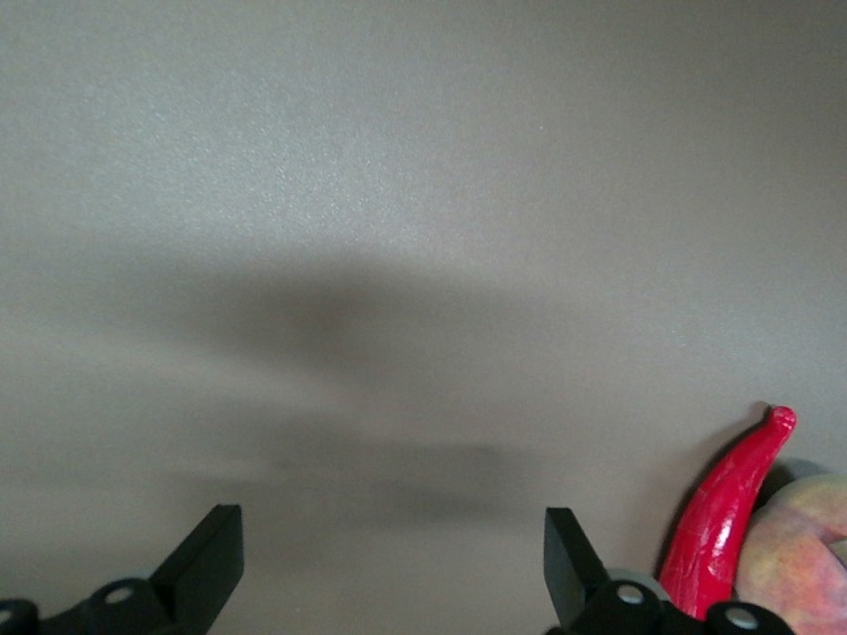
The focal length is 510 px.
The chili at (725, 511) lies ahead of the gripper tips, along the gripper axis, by 5.2 cm.
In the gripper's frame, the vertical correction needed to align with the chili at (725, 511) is 2.3 cm down.
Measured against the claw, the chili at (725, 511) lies right.
